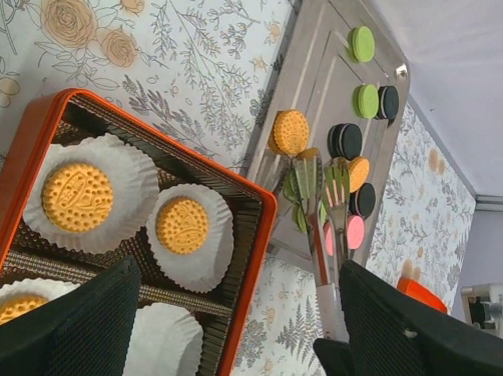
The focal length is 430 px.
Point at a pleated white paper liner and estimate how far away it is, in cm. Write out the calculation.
Position in the image: (127, 166)
Edges: (66, 248), (120, 140)
Size in the image = sqrt((120 - 66)^2 + (248 - 140)^2) = 121 px
Physical size: about 8.3 cm
Distance from the camera = focal length * physical size / size in the image = 430 * 8.3 / 121 = 29.5 cm
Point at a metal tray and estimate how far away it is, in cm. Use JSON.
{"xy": [320, 78], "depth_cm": 50.5}
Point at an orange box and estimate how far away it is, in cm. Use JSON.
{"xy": [15, 256], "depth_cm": 24.4}
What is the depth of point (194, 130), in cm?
38.4
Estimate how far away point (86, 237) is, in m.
0.30
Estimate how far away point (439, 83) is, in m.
0.65
